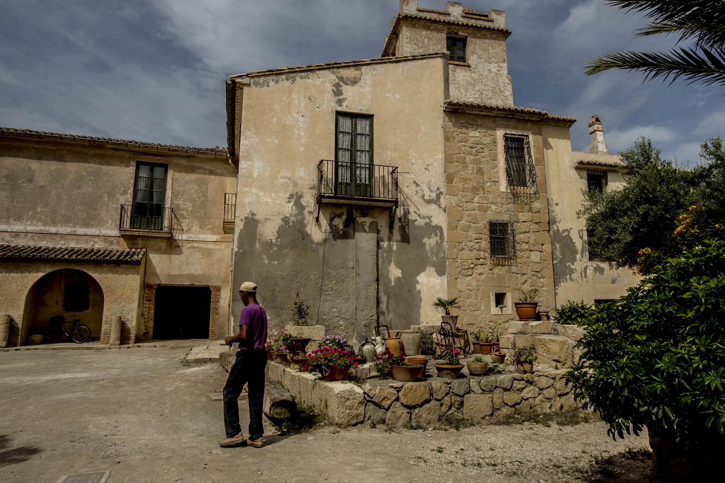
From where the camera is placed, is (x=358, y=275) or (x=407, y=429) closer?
(x=407, y=429)

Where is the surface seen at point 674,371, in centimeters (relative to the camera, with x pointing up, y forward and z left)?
(-97, 340, -233)

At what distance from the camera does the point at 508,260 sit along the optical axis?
13551 millimetres

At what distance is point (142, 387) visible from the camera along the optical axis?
28.7 feet

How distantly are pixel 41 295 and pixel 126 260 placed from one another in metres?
3.53

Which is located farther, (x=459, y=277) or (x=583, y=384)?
(x=459, y=277)

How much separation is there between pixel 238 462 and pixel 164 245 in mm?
14005

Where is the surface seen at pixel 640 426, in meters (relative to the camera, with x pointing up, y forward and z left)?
(-1.64, 4.06, -2.47)

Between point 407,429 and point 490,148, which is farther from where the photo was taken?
point 490,148

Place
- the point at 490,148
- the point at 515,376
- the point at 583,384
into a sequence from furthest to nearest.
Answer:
the point at 490,148 → the point at 515,376 → the point at 583,384

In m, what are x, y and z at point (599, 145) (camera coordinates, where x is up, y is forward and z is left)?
(3.70, 17.31, -9.13)

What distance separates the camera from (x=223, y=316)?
57.7 feet

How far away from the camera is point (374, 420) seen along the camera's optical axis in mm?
6563

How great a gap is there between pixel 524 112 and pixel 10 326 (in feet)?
57.0

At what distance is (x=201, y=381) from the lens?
935 centimetres

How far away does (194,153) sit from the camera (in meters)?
18.1

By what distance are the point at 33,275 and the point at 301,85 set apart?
10705 mm

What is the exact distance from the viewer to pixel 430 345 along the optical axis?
11108 mm

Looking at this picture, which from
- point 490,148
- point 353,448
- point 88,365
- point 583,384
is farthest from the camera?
point 490,148

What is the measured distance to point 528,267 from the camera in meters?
13.6

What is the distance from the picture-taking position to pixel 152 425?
6362mm

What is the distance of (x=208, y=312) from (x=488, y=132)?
47.9ft

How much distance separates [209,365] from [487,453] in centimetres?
766
